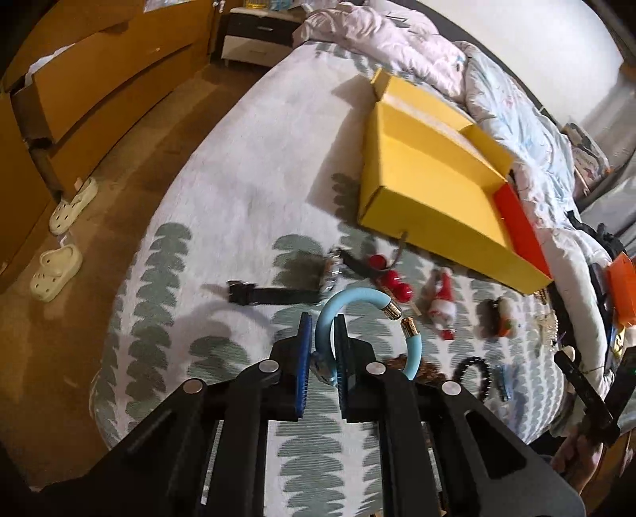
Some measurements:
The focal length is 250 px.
Which is farther out, the surface at 267,459 or the surface at 183,305?
Options: the surface at 267,459 | the surface at 183,305

the surface at 183,305

Which is farther out, the surface at 177,158 or the surface at 250,278?
Options: the surface at 177,158 | the surface at 250,278

the surface at 177,158

Which is farther out, the surface at 270,425 or the surface at 467,177?
Options: the surface at 467,177 | the surface at 270,425

the surface at 467,177

How far back from the lens is the surface at 392,123?
Options: 0.563 m | 0.373 m

0.373 m

